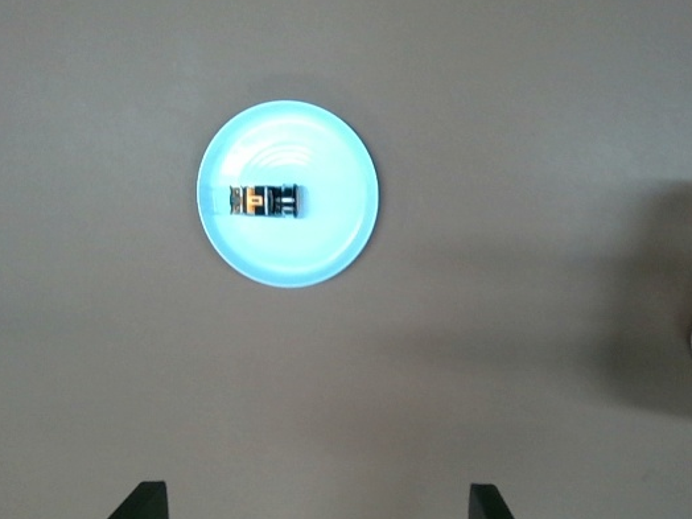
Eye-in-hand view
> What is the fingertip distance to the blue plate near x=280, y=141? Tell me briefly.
43.4 cm from the fingertips.
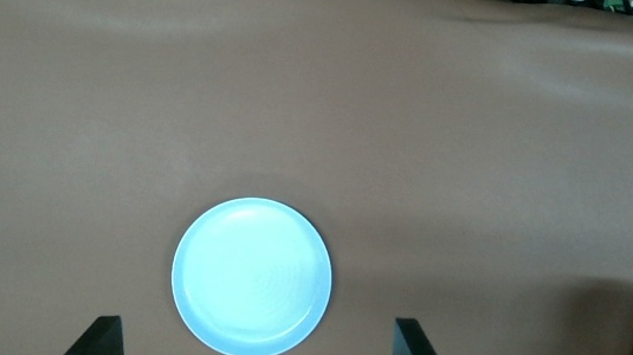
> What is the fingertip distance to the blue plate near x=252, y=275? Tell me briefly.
38.7 cm from the fingertips.
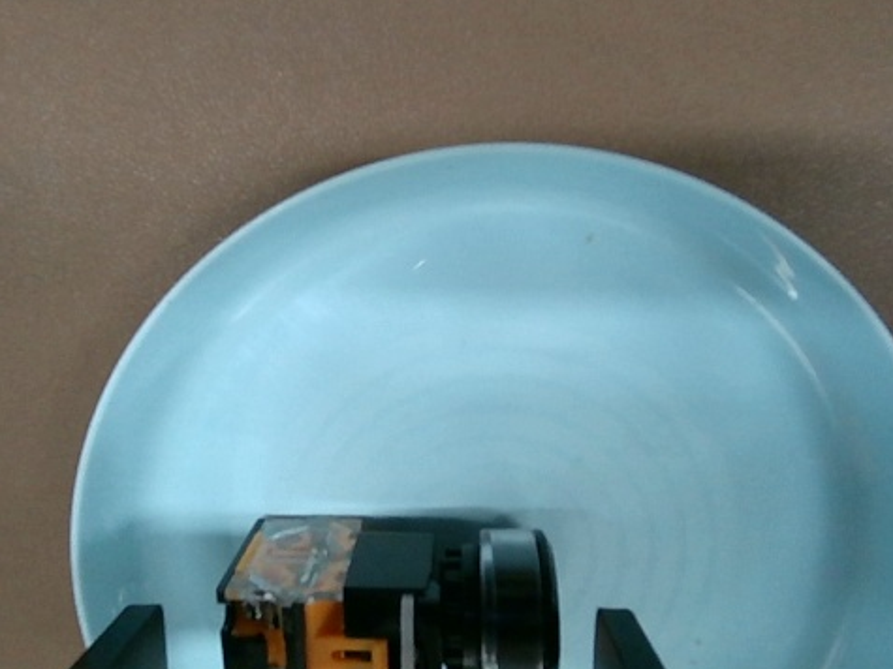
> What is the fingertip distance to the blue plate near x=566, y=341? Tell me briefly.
8.0 cm from the fingertips.
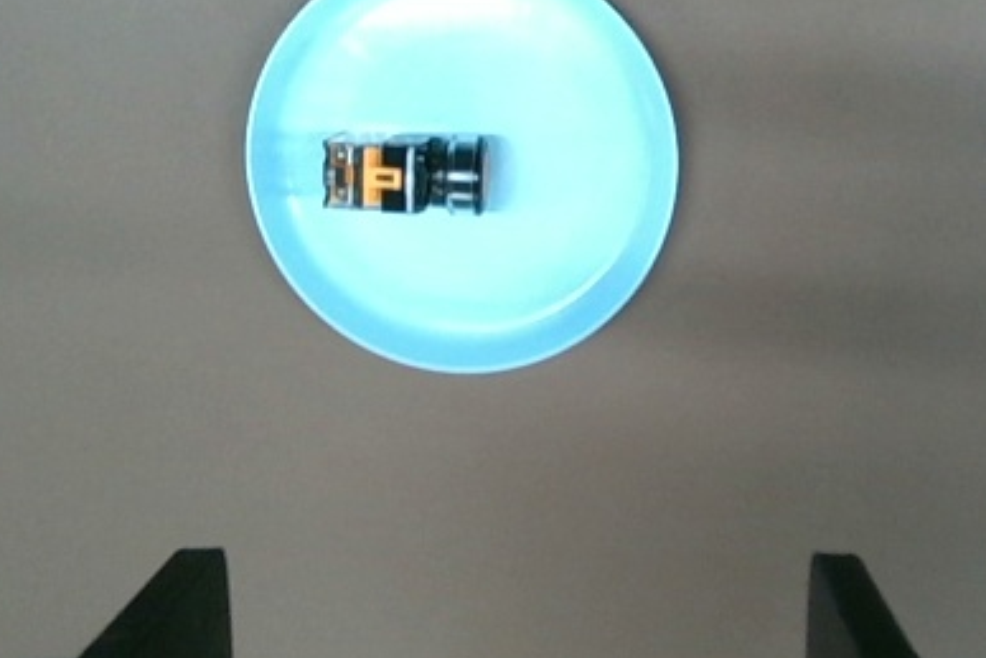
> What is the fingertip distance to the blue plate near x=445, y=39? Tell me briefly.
30.0 cm from the fingertips.
